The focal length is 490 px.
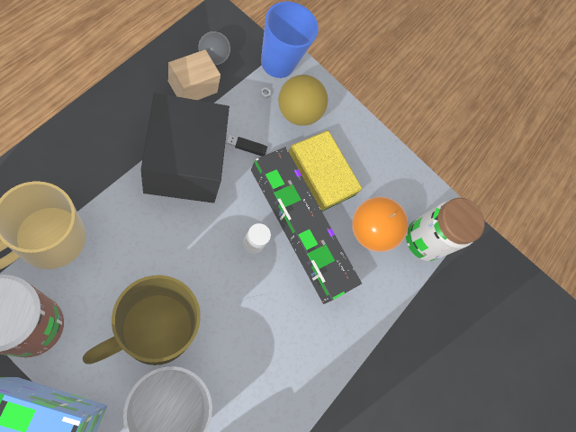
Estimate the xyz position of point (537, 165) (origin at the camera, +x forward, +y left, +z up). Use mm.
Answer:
(1815, -919, 187)

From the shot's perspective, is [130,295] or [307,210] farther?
[307,210]

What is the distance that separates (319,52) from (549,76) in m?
0.962

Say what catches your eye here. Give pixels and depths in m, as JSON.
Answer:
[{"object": "sponge", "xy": [325, 170], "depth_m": 0.647}, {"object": "box", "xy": [305, 225], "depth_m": 0.604}, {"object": "mug", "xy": [151, 322], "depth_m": 0.558}]

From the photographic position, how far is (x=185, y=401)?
542mm

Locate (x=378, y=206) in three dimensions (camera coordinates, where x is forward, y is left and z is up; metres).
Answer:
(0.609, -0.112, 0.012)

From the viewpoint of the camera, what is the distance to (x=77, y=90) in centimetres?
147.9

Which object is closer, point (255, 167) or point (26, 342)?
point (26, 342)

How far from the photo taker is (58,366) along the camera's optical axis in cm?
52.6

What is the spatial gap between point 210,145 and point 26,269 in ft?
0.807

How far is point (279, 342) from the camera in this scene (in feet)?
1.935

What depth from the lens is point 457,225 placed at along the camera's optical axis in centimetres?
58.3

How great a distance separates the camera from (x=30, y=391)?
1.385 feet

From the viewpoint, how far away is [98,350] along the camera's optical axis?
0.454 meters

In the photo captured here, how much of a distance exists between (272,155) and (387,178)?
177 mm

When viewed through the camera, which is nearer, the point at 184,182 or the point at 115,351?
the point at 115,351

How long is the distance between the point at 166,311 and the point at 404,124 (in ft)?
4.443

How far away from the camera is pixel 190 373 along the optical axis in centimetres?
47.2
